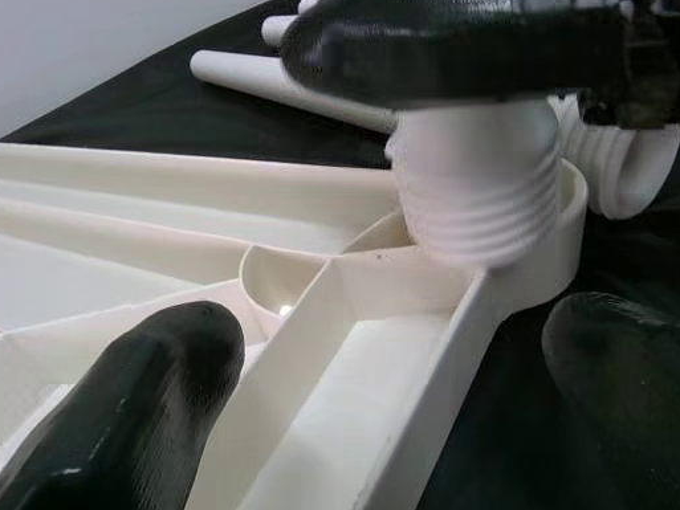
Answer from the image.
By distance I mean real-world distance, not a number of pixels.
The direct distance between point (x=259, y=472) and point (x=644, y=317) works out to 11.3 cm.
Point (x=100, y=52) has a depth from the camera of 51.3 cm.
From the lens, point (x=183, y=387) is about 7.6 cm away.
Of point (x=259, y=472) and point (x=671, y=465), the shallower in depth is point (x=671, y=465).
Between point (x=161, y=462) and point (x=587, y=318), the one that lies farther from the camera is point (x=587, y=318).
